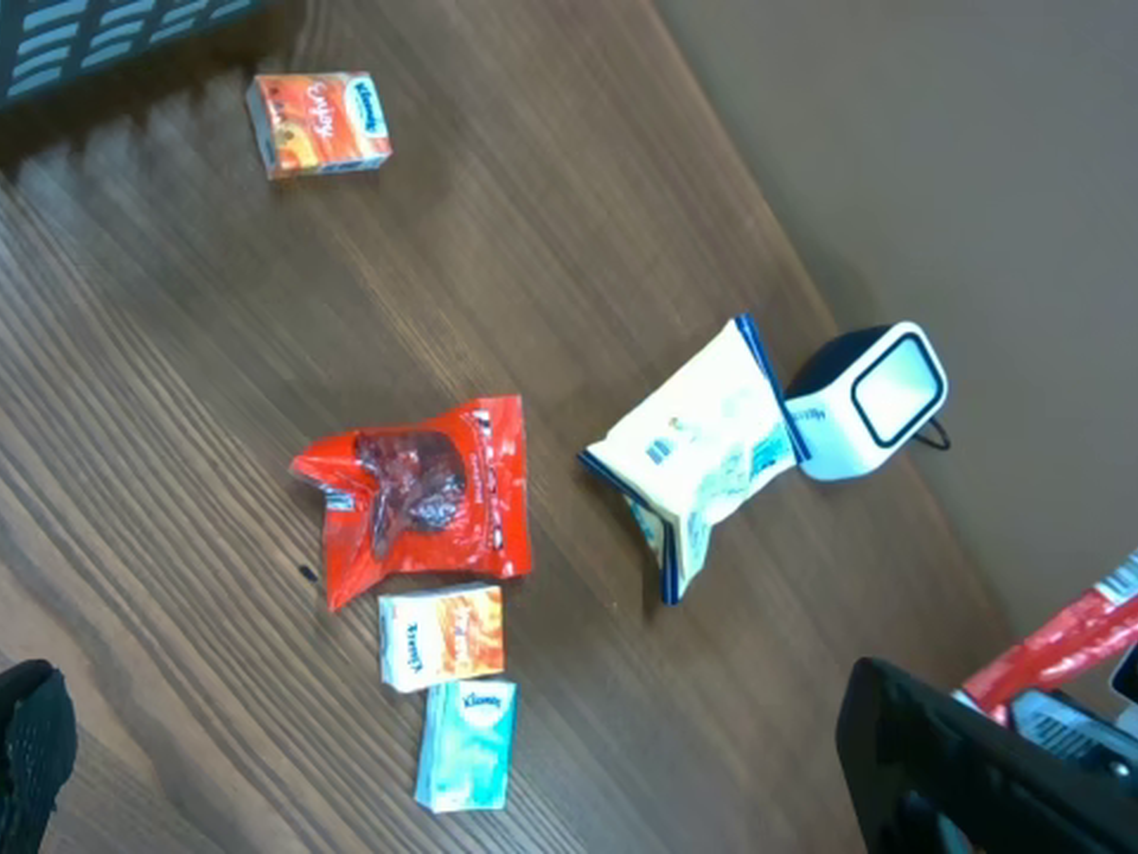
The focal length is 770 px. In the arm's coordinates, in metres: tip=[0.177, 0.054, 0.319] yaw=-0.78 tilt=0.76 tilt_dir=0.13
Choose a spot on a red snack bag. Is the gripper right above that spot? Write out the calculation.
Red snack bag: at (425, 485)
Where the gripper would land: (115, 560)
Offset right in the image ≈ 0.152 m
Offset up in the image ≈ 0.042 m
Image right, in the arm's axes = (cos(yaw), sin(yaw)) = (cos(-0.78), sin(-0.78)) = (0.711, -0.703)
Image up, in the arm's axes = (-sin(yaw), cos(yaw)) = (0.703, 0.711)
Move = offset right · image right + offset up · image up = 0.152 · (0.711, -0.703) + 0.042 · (0.703, 0.711) = (0.138, -0.077) m
New position = tip + move = (0.177, 0.054) + (0.138, -0.077) = (0.315, -0.023) m
Distance to move = √(0.138² + (-0.077)²) = 0.158 m
Lined up (within 0.02 m)? 0.158 ≥ 0.02, so no
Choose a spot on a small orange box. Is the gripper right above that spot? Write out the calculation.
Small orange box: at (316, 110)
Where the gripper would land: (115, 560)
Offset right in the image ≈ 0.088 m
Offset up in the image ≈ 0.253 m
Image right, in the arm's axes = (cos(yaw), sin(yaw)) = (cos(-0.78), sin(-0.78)) = (0.711, -0.703)
Image up, in the arm's axes = (-sin(yaw), cos(yaw)) = (0.703, 0.711)
Move = offset right · image right + offset up · image up = 0.088 · (0.711, -0.703) + 0.253 · (0.703, 0.711) = (0.240, 0.118) m
New position = tip + move = (0.177, 0.054) + (0.240, 0.118) = (0.417, 0.172) m
Distance to move = √(0.240² + 0.118²) = 0.267 m
Lined up (within 0.02 m)? 0.267 ≥ 0.02, so no
